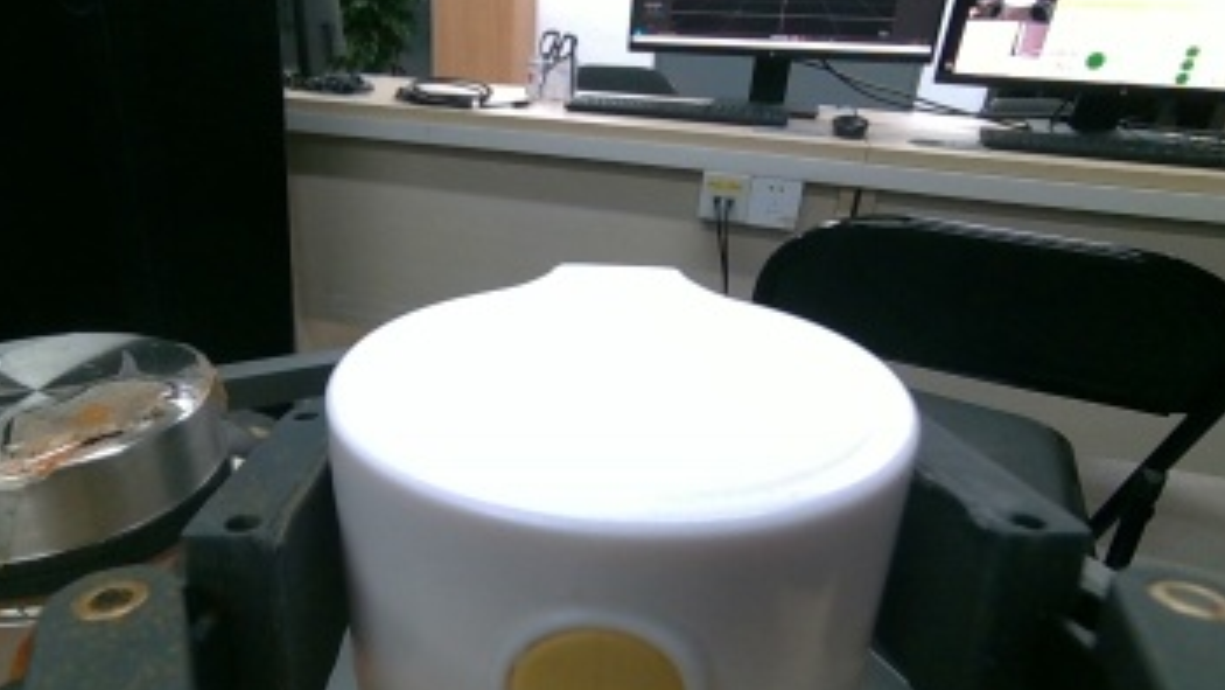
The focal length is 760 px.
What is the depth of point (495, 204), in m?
1.548
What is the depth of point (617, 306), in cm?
9.1
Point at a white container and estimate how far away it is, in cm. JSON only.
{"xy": [621, 506], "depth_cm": 5.9}
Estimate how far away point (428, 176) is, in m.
1.571
